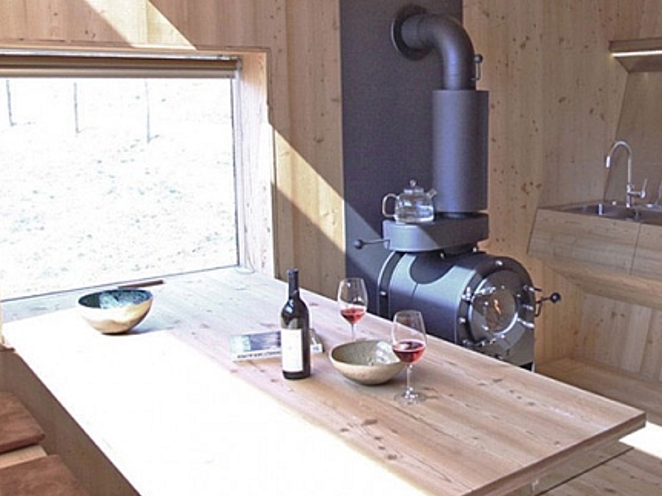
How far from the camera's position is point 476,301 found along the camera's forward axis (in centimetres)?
326

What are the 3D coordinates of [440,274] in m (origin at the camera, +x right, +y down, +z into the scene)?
(0.47, 0.11, 3.35)

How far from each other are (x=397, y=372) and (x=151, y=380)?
2.13ft

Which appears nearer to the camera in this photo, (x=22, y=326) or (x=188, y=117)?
(x=22, y=326)

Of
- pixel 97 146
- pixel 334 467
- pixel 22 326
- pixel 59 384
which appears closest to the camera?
pixel 334 467

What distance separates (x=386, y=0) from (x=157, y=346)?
2092mm

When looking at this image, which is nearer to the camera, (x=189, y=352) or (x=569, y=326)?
(x=189, y=352)

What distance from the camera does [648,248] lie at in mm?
3949

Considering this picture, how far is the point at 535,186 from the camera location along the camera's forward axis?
173 inches

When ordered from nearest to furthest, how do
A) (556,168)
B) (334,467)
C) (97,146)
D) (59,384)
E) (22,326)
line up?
1. (334,467)
2. (59,384)
3. (22,326)
4. (97,146)
5. (556,168)

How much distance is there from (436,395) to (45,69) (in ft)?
6.39

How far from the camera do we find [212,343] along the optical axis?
2343 mm

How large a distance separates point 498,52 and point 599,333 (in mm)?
1810

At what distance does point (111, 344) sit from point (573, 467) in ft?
6.81

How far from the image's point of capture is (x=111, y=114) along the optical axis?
10.2 feet

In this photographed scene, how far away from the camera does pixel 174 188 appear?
3337mm

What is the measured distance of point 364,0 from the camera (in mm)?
3538

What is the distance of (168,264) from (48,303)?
0.55 meters

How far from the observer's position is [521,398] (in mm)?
1905

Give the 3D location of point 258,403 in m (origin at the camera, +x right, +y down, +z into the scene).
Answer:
(-0.17, 0.37, 1.90)

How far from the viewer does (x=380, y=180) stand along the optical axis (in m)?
3.69

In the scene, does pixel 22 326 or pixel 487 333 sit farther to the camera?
pixel 487 333

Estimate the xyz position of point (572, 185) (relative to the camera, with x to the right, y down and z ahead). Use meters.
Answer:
(1.43, -0.38, 4.58)
